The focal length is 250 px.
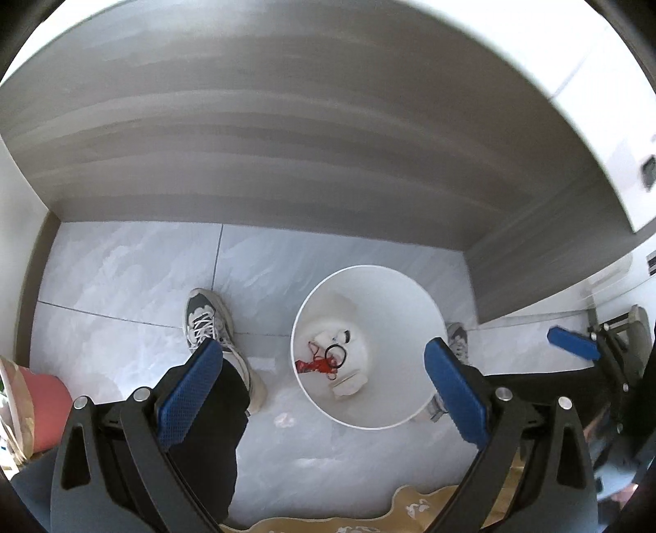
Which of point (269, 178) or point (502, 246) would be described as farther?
point (502, 246)

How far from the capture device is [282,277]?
0.611 m

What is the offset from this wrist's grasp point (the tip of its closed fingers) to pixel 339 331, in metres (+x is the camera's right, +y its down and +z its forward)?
(0.033, 0.100, 0.444)

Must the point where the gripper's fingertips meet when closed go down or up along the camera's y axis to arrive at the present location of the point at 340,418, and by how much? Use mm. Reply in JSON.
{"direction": "down", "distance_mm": 168}

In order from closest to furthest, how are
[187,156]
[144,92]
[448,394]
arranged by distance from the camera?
[448,394] → [144,92] → [187,156]

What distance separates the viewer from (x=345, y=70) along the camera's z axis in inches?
10.43

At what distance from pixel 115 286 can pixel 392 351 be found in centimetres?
69.7

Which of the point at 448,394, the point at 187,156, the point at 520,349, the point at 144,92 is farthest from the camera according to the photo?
the point at 520,349

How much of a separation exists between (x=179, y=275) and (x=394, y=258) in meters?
0.580

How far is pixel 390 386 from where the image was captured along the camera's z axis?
1.436 ft

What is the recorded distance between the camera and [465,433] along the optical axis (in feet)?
0.218

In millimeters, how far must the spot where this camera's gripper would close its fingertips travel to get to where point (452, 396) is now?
71

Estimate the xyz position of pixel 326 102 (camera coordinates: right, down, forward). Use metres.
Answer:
(0.001, -0.257, 0.320)

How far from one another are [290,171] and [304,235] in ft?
0.757

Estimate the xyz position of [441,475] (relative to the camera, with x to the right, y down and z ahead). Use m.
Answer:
(0.324, 0.567, 0.479)

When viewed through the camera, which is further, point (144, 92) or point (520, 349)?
point (520, 349)

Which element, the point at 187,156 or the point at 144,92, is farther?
the point at 187,156

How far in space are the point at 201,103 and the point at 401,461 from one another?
857 millimetres

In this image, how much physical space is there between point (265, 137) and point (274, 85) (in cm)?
10.6

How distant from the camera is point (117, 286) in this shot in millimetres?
494

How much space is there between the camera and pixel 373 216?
1.998 feet

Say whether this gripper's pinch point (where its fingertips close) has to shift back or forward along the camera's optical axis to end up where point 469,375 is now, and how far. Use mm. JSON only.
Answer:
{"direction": "back", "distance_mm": 53}

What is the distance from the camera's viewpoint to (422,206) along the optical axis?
56.5 centimetres

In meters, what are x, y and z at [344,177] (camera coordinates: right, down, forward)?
(0.039, -0.192, 0.481)

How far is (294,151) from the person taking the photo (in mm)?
416

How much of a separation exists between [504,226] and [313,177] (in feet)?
1.858

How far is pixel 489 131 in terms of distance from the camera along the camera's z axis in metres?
0.331
